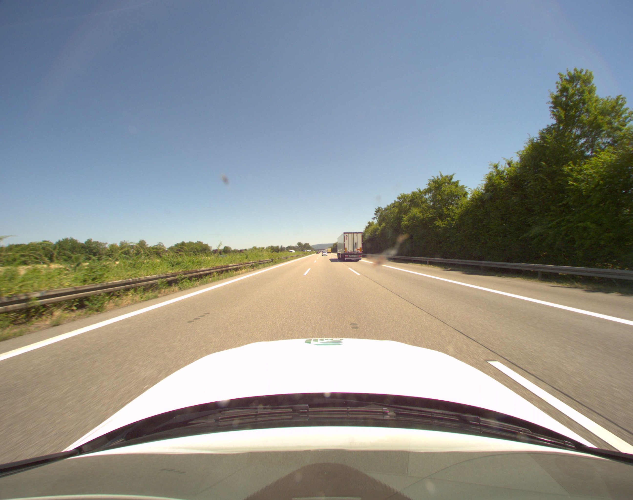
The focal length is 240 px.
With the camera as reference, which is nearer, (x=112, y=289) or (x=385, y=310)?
(x=385, y=310)

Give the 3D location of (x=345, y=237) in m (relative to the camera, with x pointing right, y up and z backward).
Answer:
(3.26, 1.46, -31.23)

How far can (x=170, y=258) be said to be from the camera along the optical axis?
11.5 meters

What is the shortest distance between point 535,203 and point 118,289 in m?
20.0

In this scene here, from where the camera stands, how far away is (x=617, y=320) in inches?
189

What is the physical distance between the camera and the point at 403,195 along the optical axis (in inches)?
1455

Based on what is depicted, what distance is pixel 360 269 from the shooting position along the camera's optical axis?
19.5 m

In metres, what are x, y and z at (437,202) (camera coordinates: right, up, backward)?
(13.12, 5.08, -26.59)

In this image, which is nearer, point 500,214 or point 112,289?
point 112,289

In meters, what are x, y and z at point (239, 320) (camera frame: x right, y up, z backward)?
(-1.83, -1.59, -5.30)

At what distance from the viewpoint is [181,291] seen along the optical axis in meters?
9.47

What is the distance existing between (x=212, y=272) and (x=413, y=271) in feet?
43.1

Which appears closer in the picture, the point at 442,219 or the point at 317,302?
the point at 317,302

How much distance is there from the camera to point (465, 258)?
20.1 meters

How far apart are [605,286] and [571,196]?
4891 mm

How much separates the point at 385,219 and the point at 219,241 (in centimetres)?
4200

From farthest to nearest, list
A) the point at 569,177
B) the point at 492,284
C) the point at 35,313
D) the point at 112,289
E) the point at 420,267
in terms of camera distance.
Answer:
the point at 420,267
the point at 569,177
the point at 492,284
the point at 112,289
the point at 35,313

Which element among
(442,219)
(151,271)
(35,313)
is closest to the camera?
(35,313)

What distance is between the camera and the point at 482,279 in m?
11.6

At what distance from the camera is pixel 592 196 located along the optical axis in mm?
10616

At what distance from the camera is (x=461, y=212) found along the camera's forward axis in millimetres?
20997

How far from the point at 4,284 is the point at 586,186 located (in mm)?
20401

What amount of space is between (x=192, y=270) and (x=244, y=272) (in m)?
6.00
